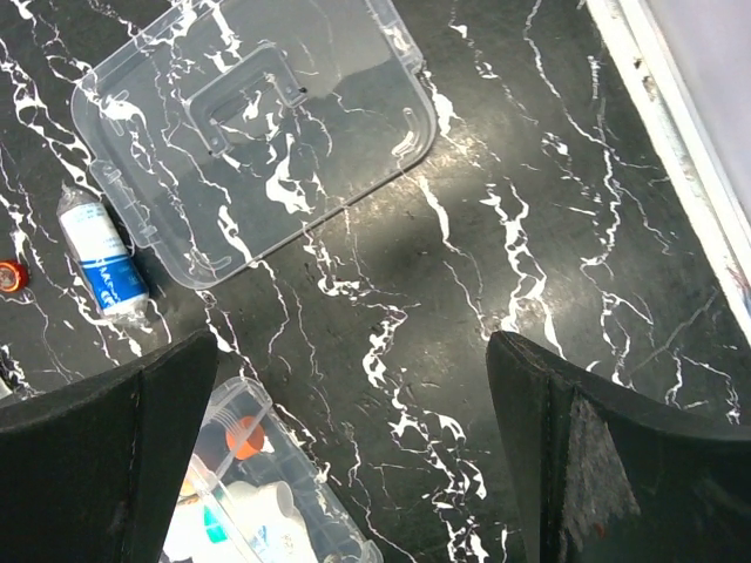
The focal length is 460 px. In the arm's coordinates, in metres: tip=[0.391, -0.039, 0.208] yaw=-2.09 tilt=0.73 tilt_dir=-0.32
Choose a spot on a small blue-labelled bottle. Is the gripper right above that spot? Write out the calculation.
Small blue-labelled bottle: pixel (115, 284)
Where the gripper would land: (403, 266)
Gap right in the picture ≈ -0.210 m
Gap up in the picture ≈ -0.015 m
Picture right, in the arm's axes = (cos(yaw), sin(yaw)) = (cos(-2.09), sin(-2.09)) = (-0.496, -0.868)
Picture up, in the arm's axes = (-sin(yaw), cos(yaw)) = (0.868, -0.496)
Move = gap right × picture right + gap up × picture up = -0.210 × (-0.496, -0.868) + (-0.015) × (0.868, -0.496) = (0.091, 0.190) m
Goal = tip + move = (0.391, -0.039) + (0.091, 0.190) = (0.482, 0.151) m
Length of the move = √(0.091² + 0.190²) = 0.211 m
Lined up (within 0.02 m)? 0.211 ≥ 0.02, so no
